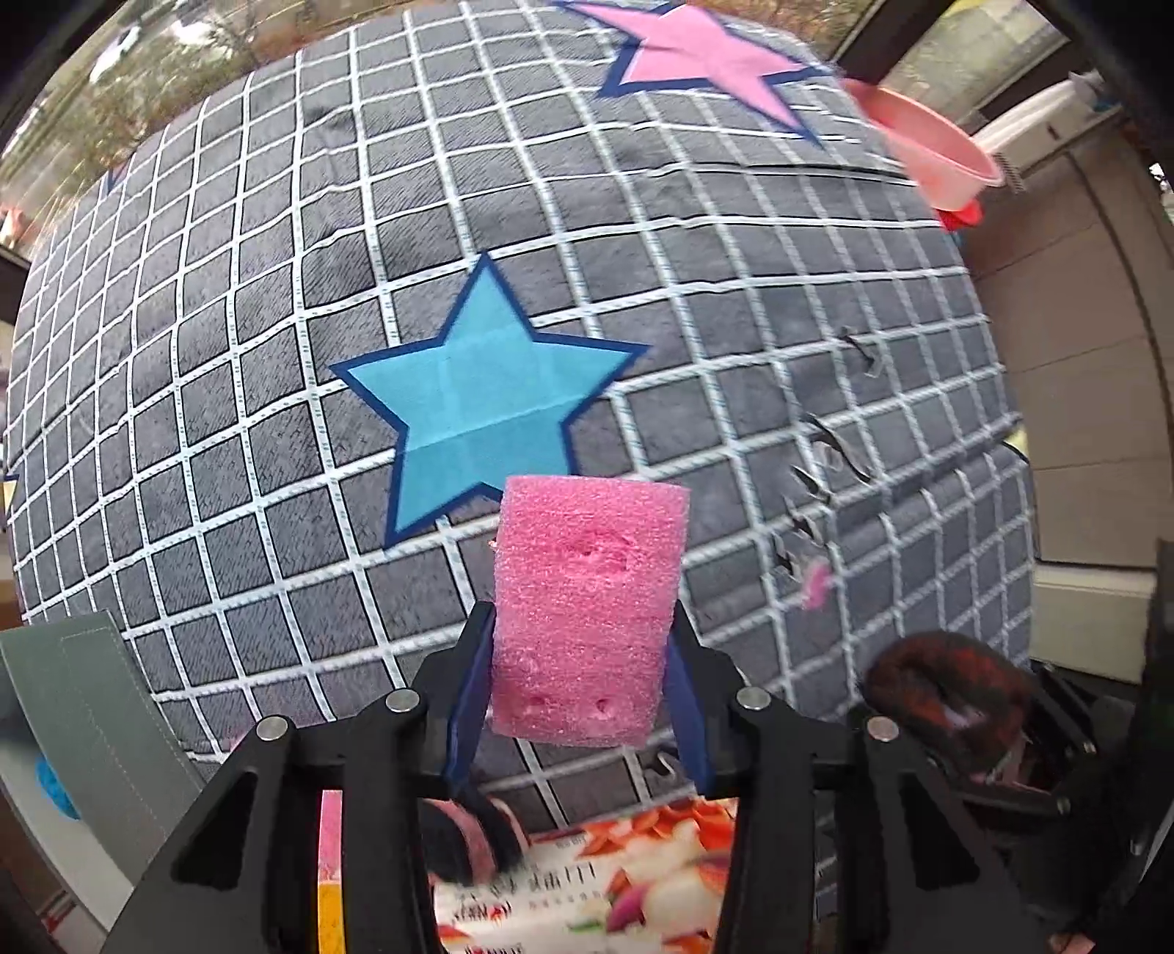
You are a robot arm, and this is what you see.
(1) the pink foam block at (588, 602) how wide
[cm]
Solution: Roughly 4.2 centimeters
